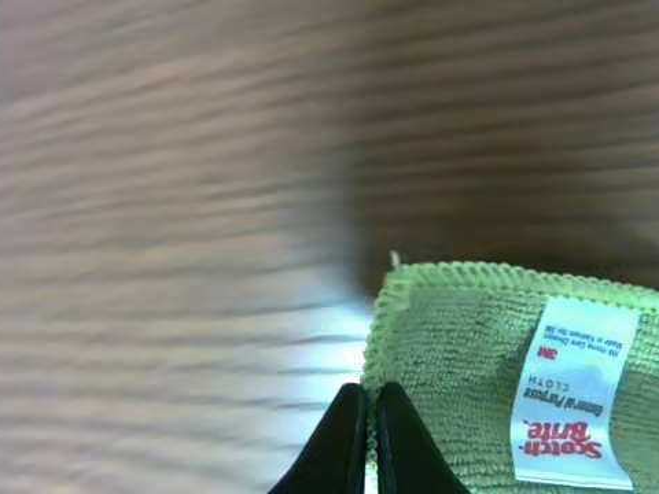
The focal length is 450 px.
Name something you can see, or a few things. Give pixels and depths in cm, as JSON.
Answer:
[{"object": "label", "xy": [571, 398], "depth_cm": 10.2}]

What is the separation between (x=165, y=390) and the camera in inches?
5.86

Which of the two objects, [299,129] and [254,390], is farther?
[254,390]

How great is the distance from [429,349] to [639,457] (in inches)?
2.25

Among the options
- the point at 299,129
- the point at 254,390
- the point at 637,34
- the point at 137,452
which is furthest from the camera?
the point at 137,452

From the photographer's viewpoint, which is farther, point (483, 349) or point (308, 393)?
point (308, 393)

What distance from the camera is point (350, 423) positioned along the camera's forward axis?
73 millimetres

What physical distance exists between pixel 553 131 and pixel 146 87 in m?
0.108

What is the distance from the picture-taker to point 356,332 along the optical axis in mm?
124

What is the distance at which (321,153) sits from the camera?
0.382 ft

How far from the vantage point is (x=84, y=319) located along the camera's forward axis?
0.153m

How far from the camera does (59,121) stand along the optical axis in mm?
139

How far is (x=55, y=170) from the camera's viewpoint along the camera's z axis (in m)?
0.143

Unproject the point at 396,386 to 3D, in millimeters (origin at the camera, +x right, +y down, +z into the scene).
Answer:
(14, 28, 89)

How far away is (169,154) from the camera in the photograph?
0.427ft

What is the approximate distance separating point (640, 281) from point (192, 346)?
12.5 cm

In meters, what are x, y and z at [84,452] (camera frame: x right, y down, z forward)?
(-0.087, 0.073, 0.166)
